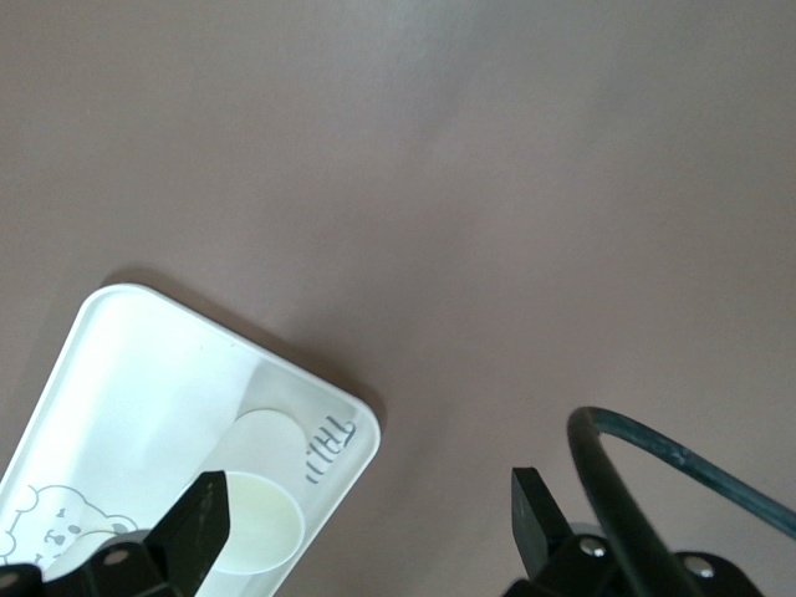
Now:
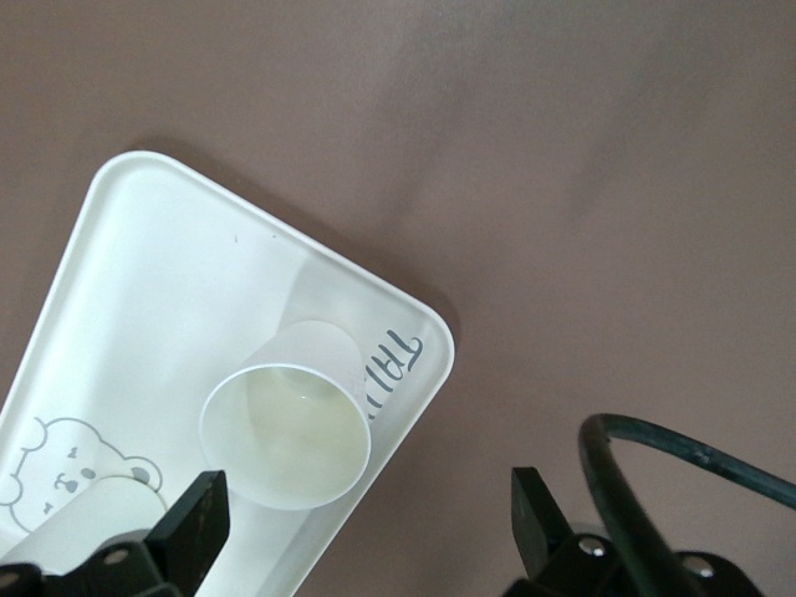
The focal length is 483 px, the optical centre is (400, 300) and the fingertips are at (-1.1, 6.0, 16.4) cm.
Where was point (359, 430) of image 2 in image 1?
[293, 513]
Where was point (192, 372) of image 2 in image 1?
[164, 448]
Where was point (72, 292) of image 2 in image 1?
[62, 392]
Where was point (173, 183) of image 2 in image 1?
[149, 307]
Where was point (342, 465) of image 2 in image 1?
[282, 539]
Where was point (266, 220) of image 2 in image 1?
[225, 336]
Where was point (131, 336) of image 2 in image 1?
[111, 422]
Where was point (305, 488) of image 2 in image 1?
[252, 557]
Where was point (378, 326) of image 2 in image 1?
[319, 413]
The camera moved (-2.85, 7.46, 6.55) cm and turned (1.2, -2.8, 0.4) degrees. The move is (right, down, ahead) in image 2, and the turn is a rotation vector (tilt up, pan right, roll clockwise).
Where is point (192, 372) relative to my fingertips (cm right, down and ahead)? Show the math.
Same point in image 1: (164, 448)
Lens distortion: small
Without the rotation = (164, 448) rotated by (-1.2, 2.8, -0.4) degrees = (192, 457)
Shift in y = 457 - 372 = 85 px
Pixels from centre = 457 - 300 = 157 px
Depth = (focal length · move down - pixels from centre · move ahead) / shift = (483 · 7.46 - 157 · 6.55) / 85 = (3603.18 - 1028.35) / 85 = 2574.83 / 85 = 30.3 cm
Right of the camera = (x - centre x) · depth / focal length = (192 - 400) · 30.3 / 483 = -13.0 cm
Down from the camera = (y - centre y) · depth / focal length = (372 - 300) · 30.3 / 483 = 4.5 cm
From the fingertips = (right, down, depth) - fingertips = (-13.0, 4.5, 30.3) - (-1.1, 6.0, 16.4) = (-11.9, -1.5, 13.9) cm
Between the fingers? no
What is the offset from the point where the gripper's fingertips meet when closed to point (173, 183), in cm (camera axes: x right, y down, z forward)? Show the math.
Same point in image 1: (149, 307)
Lens distortion: small
Without the rotation = (149, 307) rotated by (-1.2, 2.8, -0.4) degrees = (178, 318)
Shift in y = 318 - 183 = 135 px
Pixels from centre = 318 - 300 = 18 px
Depth = (focal length · move down - pixels from centre · move ahead) / shift = (483 · 7.46 - 18 · 6.55) / 135 = (3603.18 - 117.9) / 135 = 3485.28 / 135 = 25.8 cm
Right of the camera ≈ -12.3 cm
Down from the camera ≈ -6.3 cm
From the fingertips = (right, down, depth) - fingertips = (-12.3, -6.3, 25.8) - (-1.1, 6.0, 16.4) = (-11.2, -12.3, 9.4) cm
Between the fingers? no
